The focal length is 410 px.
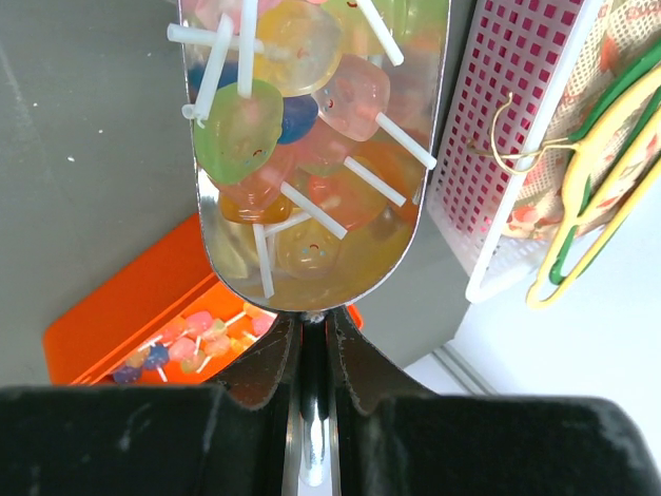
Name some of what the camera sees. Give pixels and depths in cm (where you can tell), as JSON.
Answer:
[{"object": "candies", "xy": [297, 120], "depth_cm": 11.1}, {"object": "metal scoop", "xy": [217, 263]}]

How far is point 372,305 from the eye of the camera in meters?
0.505

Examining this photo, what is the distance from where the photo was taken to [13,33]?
16.8 centimetres

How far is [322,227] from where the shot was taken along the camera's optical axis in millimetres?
120

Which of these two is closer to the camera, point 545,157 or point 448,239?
point 545,157

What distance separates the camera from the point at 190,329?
332mm

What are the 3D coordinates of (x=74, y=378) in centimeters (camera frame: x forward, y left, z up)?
(23.5, 14.8, -7.5)

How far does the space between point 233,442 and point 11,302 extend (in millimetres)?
271

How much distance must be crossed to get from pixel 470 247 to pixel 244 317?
0.206 m

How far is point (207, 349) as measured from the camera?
0.360 m

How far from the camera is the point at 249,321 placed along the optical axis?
369 mm

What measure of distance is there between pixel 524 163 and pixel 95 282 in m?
0.287

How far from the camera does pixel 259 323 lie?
0.376 m

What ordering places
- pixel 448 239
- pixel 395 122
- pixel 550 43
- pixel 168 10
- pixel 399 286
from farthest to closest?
pixel 399 286 → pixel 448 239 → pixel 550 43 → pixel 168 10 → pixel 395 122

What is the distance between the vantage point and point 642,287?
0.479 metres

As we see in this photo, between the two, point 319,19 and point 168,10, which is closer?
point 319,19

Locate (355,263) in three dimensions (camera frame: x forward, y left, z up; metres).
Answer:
(0.120, -0.007, -0.004)

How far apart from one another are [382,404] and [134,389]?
2.0cm
